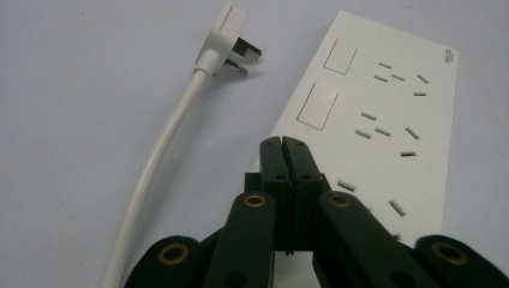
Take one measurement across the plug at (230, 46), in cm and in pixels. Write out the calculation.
Actual size ≈ 3.5 cm
Opposite edges: (208, 35), (256, 59)
Apparent size = √((256 - 208)² + (59 - 35)²) = 54 px
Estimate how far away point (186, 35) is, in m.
0.195
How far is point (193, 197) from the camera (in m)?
0.134
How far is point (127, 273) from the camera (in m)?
0.116
